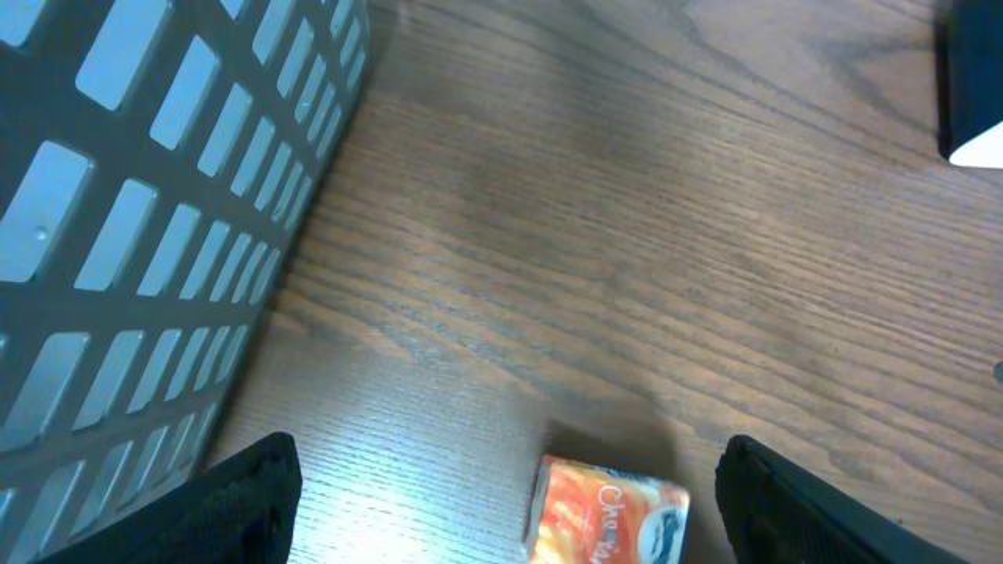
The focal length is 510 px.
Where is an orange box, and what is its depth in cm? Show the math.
Pixel: (607, 514)
Edges: (532, 508), (682, 534)
Span in pixels = √((682 - 532)² + (534 - 508)²) = 152 px
Actual span ≈ 7.4 cm
Depth = focal length · actual span / span in pixels = 510 · 7.4 / 152 = 24.8 cm
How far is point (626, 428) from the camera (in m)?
0.281
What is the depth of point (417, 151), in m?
0.290
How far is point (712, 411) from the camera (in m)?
0.285
